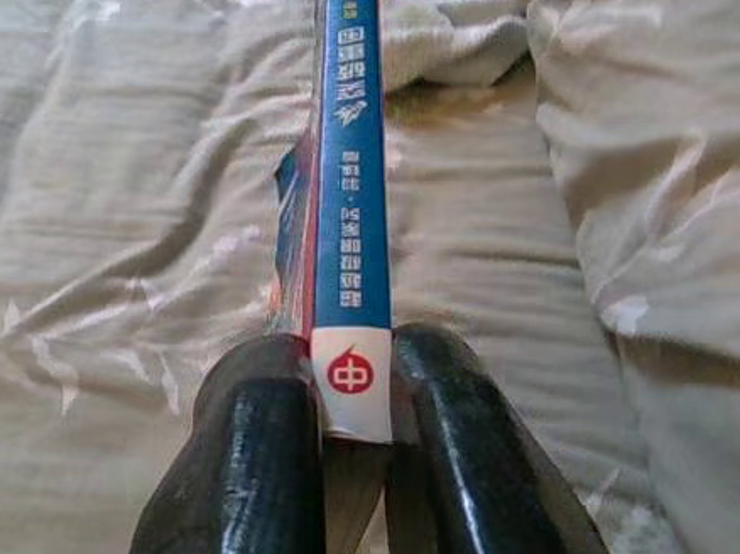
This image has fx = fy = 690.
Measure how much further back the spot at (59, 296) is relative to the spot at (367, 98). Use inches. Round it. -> approximately 11 in
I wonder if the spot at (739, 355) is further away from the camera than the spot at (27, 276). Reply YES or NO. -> NO
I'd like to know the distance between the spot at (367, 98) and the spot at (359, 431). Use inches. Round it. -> approximately 3 in
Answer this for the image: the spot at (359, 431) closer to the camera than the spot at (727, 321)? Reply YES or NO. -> YES
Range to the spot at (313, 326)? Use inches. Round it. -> approximately 4 in
